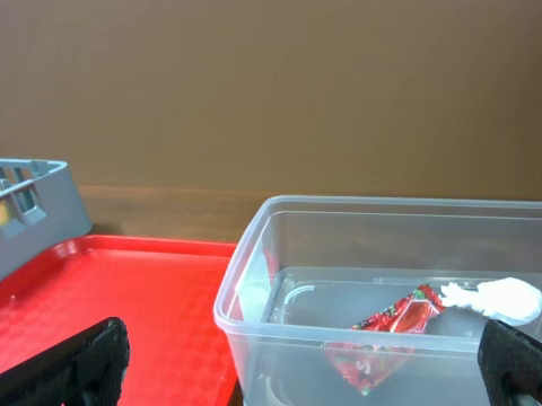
Question: Which one is farther, camera-wise: the point at (317,318) or the point at (455,195)?
Answer: the point at (455,195)

Question: What distance separates the point at (481,206) from the camera?
Answer: 334 mm

Question: Which lies at a shorter distance from the camera: the point at (57,38) or the point at (121,275)?
Answer: the point at (121,275)

Question: In this picture, how far from the camera is the point at (534,125)?
Answer: 509 mm

Question: How far does the point at (290,65) lie from the point of view of this shot?
Answer: 548 mm

Question: What is the Euclidean distance between the point at (534,125) and the point at (121,275)?
Answer: 604 mm

